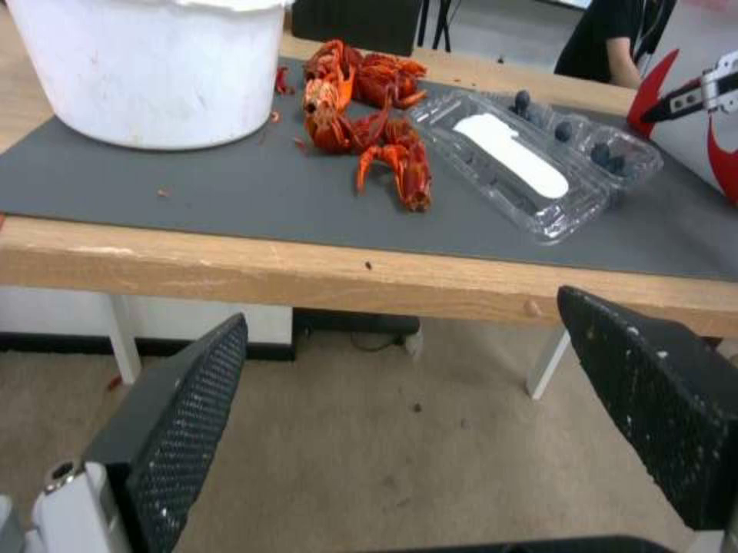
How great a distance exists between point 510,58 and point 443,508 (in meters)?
2.595

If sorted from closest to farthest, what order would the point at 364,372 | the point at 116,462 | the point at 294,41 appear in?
the point at 116,462 < the point at 294,41 < the point at 364,372

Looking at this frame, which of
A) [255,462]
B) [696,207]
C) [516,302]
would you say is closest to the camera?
[516,302]

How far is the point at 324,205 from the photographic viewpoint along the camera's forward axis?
286 millimetres

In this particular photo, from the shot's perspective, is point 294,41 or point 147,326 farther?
point 147,326

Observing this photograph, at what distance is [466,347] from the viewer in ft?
4.440

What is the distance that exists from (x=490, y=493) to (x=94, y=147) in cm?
104.7

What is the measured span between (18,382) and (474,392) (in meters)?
1.353

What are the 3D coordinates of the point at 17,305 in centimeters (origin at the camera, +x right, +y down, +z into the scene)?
(-96.4, 4.0, 101.1)

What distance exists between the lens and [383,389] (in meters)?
1.181

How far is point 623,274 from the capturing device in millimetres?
289

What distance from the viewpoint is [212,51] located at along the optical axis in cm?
27.3

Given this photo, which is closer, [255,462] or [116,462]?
[116,462]

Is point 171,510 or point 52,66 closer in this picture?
point 171,510

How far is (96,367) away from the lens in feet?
3.645

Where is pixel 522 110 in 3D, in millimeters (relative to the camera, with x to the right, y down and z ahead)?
(202, -171, 480)

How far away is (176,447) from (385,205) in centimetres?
23.9

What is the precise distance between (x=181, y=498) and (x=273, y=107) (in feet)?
1.231

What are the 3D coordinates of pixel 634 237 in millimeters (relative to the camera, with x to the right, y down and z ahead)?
(243, -33, 333)

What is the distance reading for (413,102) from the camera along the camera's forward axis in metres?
0.482

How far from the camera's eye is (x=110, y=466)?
6.7cm

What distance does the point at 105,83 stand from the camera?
0.865ft

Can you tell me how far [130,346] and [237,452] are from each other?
398 millimetres
